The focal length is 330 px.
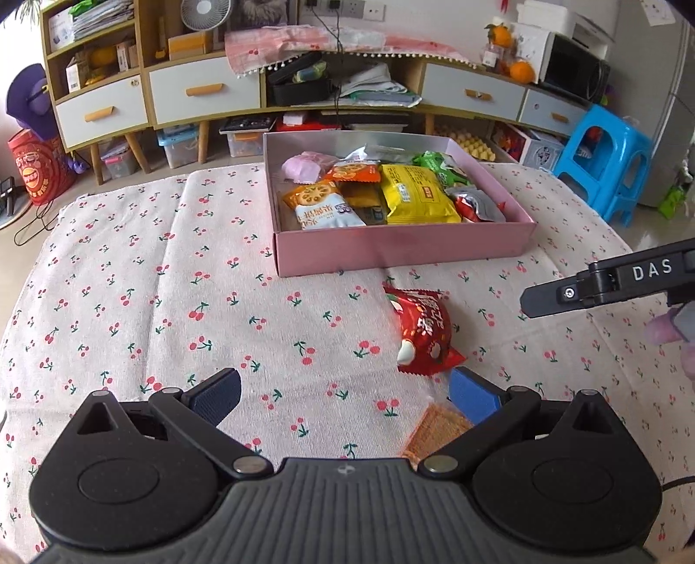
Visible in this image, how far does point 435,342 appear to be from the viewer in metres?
0.200

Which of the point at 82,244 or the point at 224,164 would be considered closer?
the point at 82,244

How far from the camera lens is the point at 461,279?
0.899 feet

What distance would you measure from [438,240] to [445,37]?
131.5 cm

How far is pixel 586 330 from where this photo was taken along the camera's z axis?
9.64 inches

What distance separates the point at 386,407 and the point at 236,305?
0.130 meters

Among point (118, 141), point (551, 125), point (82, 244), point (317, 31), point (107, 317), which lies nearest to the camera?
point (107, 317)

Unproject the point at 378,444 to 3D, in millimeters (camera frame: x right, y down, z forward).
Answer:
(20, 88, 174)

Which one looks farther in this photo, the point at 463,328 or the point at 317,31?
the point at 317,31

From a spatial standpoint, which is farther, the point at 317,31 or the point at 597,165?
the point at 597,165

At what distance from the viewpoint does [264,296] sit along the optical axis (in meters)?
0.239

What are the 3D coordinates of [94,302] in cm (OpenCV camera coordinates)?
(-21.8, 0.7, 22.1)

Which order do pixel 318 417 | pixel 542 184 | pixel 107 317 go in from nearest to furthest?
1. pixel 318 417
2. pixel 107 317
3. pixel 542 184

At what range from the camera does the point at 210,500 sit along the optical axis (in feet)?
0.153

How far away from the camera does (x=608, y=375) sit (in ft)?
0.699

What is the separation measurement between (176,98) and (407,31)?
914 millimetres

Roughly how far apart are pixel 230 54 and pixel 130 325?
0.917 metres

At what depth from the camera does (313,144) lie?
359 mm

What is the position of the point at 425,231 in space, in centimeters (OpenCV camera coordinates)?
(6.4, -5.1, 24.8)

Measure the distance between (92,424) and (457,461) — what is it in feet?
0.319

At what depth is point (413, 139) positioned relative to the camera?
1.253ft

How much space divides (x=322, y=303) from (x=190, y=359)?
104 mm

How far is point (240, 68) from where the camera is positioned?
766mm
